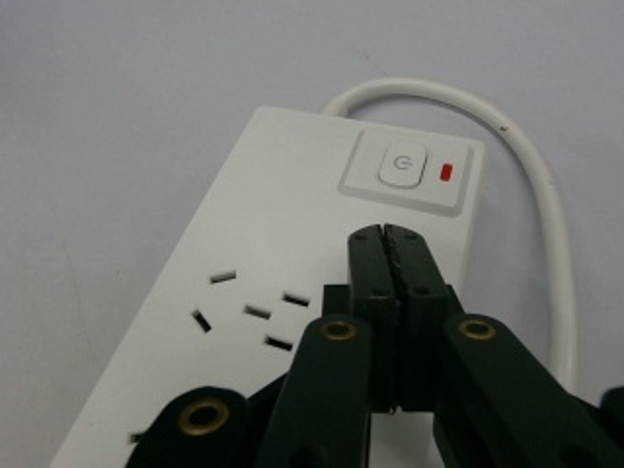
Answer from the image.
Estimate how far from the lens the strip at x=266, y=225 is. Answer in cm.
roughly 13.0 centimetres

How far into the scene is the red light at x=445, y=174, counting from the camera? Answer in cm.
roughly 13.1 centimetres

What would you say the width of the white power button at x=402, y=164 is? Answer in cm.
roughly 1.3 centimetres

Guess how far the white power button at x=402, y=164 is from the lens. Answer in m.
roughly 0.135 metres

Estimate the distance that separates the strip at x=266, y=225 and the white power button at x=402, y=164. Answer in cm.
roughly 4.7 centimetres

